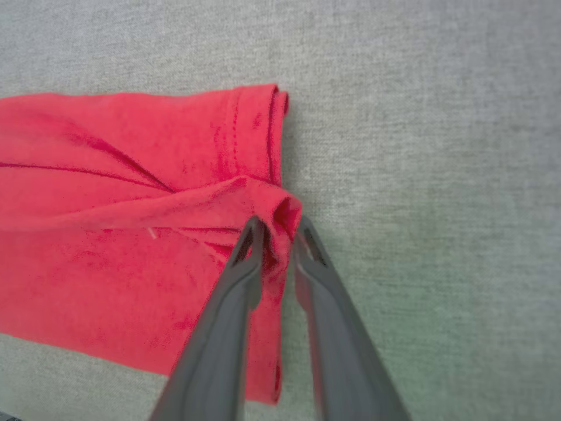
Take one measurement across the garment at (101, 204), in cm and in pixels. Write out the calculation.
Real size ≈ 12.6 cm
Edge pixels: (101, 95), (101, 357)
Size in the image = 357 − 95 = 262 px
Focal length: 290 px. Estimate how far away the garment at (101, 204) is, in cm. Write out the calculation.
Distance from the camera = focal length × real size / size in the image = 290 × 12.6 / 262 = 13.9 cm
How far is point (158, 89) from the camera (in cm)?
13.8
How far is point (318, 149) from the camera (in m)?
0.115
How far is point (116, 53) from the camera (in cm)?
14.8
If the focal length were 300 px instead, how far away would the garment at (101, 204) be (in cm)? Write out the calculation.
Distance from the camera = focal length × real size / size in the image = 300 × 12.6 / 262 = 14.4 cm
